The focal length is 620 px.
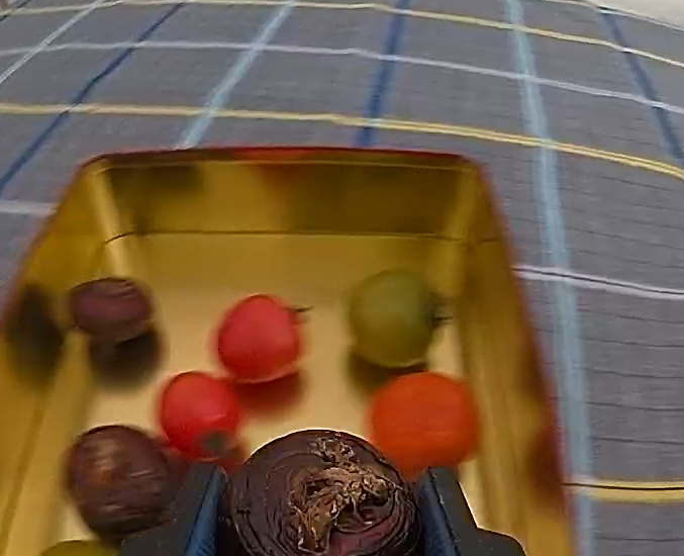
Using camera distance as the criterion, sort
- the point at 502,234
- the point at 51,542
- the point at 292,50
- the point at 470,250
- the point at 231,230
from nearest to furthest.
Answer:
the point at 51,542, the point at 502,234, the point at 470,250, the point at 231,230, the point at 292,50

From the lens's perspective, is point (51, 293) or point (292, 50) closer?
point (51, 293)

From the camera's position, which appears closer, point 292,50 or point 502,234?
point 502,234

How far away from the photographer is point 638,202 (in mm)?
322

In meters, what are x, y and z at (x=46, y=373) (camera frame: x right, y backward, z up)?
(-0.115, -0.221, -0.036)

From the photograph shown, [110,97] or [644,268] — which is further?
[110,97]

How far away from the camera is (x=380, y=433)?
19.0 centimetres

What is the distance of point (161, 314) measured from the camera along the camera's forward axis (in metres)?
0.252

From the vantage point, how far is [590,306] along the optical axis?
0.263 metres

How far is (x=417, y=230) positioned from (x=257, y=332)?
102 millimetres

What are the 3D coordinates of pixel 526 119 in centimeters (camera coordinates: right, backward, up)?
(11.9, -38.0, 10.3)

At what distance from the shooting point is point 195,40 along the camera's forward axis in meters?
0.462

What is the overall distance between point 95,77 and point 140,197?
0.214m

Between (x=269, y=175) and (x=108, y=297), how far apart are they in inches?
3.38

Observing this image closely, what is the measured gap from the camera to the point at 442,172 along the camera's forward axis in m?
0.259

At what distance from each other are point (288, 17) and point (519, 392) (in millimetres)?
415

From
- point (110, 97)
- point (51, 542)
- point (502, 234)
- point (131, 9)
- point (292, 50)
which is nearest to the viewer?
point (51, 542)

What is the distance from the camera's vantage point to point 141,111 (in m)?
0.380

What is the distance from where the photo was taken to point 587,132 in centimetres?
37.5

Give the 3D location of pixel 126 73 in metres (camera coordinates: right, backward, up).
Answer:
(-0.157, -0.422, 0.153)

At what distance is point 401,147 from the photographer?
1.144ft

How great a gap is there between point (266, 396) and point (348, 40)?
1.090ft

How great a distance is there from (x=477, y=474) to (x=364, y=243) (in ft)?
0.397
